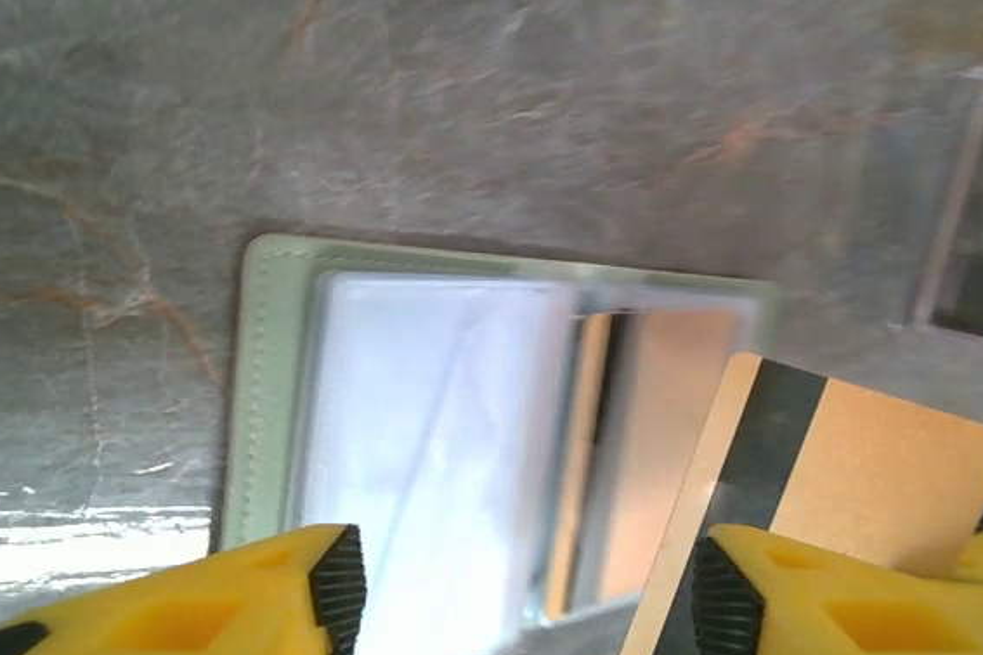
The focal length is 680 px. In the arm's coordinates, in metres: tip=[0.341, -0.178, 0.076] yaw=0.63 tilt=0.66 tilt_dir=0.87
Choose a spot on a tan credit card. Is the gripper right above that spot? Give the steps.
Tan credit card: at (833, 465)
Spot straight below the gripper: (361, 411)
Error right in the picture: about 0.069 m
Error up in the picture: about -0.009 m
Picture right, in the arm's axes = (cos(yaw), sin(yaw)) = (cos(0.63), sin(0.63)) = (0.808, 0.589)
Picture up, in the arm's axes = (-sin(yaw), cos(yaw)) = (-0.589, 0.808)
Move = error right * picture right + error up * picture up = 0.069 * (0.808, 0.589) + (-0.009) * (-0.589, 0.808) = (0.061, 0.033) m
New position = tip + move = (0.341, -0.178) + (0.061, 0.033) = (0.402, -0.145) m
Distance to move = sqrt(0.061^2 + 0.033^2) = 0.069 m
Lined up (within 0.02 m)? 0.069 >= 0.02, so no
